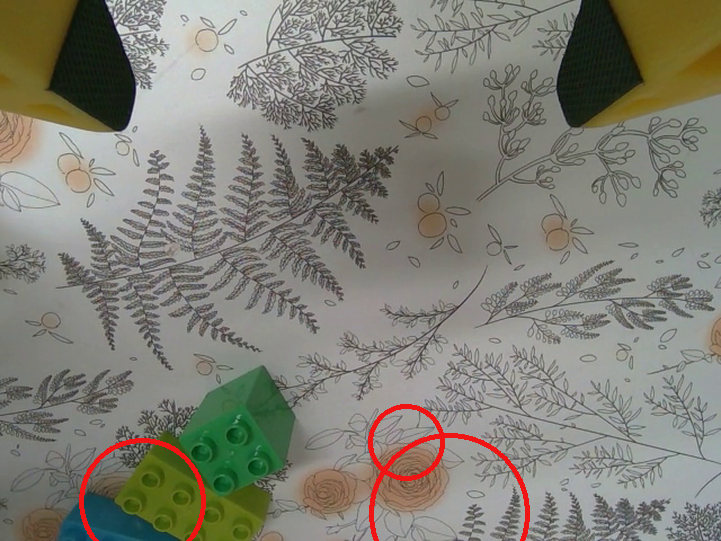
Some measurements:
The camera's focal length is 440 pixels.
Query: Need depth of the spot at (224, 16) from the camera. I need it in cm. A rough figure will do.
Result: From where the picture was taken, the spot at (224, 16) is about 18 centimetres away.
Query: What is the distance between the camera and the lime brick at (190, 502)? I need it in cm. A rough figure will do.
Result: The estimated depth of the lime brick at (190, 502) from the camera is 20 centimetres.
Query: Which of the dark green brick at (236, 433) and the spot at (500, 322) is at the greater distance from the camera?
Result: Ranking the dark green brick at (236, 433) and the spot at (500, 322) by depth, the farther comes out as the spot at (500, 322).
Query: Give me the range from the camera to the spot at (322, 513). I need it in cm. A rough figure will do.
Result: Looking through the camera, the spot at (322, 513) is about 23 centimetres away.
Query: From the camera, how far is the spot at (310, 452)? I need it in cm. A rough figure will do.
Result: The camera sees the spot at (310, 452) at a depth of 22 centimetres.
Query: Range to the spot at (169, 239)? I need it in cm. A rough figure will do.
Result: Relative to the camera, the spot at (169, 239) sits at a depth of 19 centimetres.
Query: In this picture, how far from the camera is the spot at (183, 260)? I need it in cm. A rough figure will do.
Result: The distance from the camera to the spot at (183, 260) is 20 centimetres.
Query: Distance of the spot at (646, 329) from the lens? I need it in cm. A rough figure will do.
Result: In this image, the depth of the spot at (646, 329) is roughly 21 centimetres.
